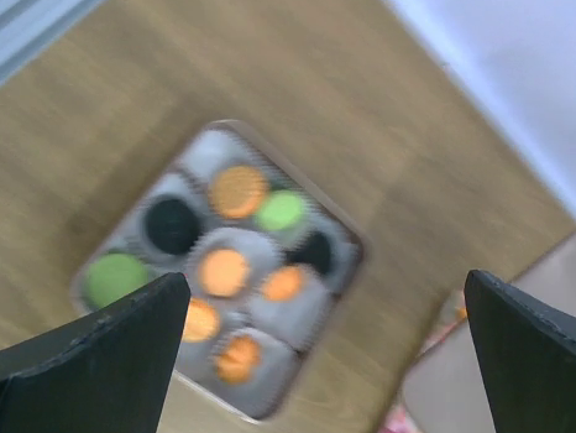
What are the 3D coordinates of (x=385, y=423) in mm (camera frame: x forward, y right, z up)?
(475, 98, -209)

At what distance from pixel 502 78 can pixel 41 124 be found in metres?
0.491

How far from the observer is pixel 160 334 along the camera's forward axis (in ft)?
0.432

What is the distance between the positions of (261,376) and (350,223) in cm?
17.4

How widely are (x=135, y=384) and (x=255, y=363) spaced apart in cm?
30.5

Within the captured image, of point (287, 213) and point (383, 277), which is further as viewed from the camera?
point (383, 277)

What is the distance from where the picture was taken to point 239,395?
40.2 cm

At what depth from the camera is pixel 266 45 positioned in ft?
1.592

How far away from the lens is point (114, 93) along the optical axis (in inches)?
16.42

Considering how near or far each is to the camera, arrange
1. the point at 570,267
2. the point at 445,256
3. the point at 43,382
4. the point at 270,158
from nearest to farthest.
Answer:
the point at 43,382, the point at 570,267, the point at 270,158, the point at 445,256

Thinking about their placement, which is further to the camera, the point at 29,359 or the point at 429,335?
the point at 429,335

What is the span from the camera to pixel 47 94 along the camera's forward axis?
396 millimetres

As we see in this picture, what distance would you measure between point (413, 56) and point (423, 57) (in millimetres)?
16

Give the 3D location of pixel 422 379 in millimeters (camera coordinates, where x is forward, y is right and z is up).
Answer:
(311, 89, -108)

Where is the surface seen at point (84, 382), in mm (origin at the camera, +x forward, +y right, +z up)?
(93, -38, -31)

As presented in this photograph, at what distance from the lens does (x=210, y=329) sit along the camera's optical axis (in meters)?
0.396

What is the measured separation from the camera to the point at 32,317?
1.215ft

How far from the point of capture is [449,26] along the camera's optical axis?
55.5 cm

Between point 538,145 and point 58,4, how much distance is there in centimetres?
55.5

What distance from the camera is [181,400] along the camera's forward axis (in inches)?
15.87

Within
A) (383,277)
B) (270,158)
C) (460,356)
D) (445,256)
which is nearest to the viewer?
(460,356)

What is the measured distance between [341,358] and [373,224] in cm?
14.2
